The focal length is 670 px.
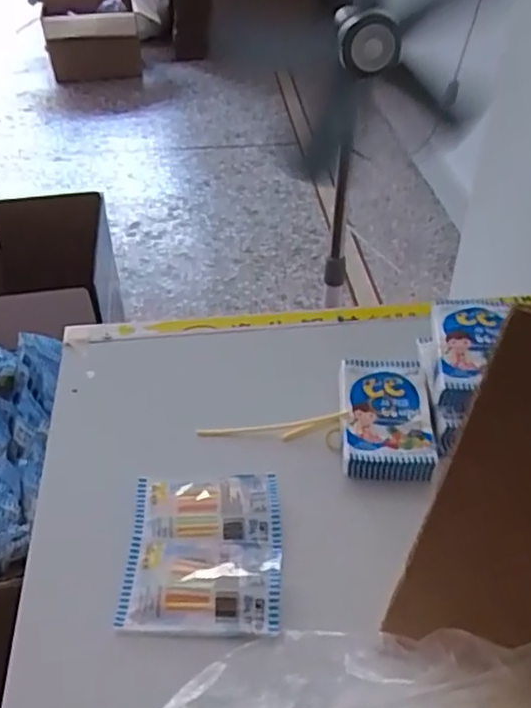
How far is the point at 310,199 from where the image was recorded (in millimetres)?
2179

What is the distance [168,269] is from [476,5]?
1.041 meters

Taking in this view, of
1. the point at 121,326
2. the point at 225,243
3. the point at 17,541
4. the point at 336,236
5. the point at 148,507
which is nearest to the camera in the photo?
the point at 148,507

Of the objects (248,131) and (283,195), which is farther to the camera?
(248,131)

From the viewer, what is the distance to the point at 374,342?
0.669 m

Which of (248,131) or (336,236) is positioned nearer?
(336,236)

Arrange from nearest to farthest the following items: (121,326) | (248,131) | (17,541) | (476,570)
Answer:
(476,570) < (17,541) < (121,326) < (248,131)

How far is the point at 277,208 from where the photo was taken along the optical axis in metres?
2.159

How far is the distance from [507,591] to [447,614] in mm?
35

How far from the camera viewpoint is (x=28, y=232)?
51.38 inches

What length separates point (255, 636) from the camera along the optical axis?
1.365ft

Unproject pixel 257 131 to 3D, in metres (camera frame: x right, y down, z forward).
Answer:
(-0.031, -0.870, 2.585)

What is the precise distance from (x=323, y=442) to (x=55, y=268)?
3.380ft

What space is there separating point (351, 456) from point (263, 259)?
4.714 feet

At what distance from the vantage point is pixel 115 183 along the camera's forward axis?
2.281m

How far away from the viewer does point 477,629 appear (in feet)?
1.079

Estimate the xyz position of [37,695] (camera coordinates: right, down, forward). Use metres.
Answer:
(-0.167, 0.250, 0.492)

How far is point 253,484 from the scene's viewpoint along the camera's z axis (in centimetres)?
50.1

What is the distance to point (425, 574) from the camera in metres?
0.328

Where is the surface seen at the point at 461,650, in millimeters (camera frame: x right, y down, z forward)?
(96, 145, 328)

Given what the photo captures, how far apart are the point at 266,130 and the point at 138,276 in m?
1.021

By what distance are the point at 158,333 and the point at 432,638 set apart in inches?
15.50

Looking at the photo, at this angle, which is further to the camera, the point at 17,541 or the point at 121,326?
the point at 121,326
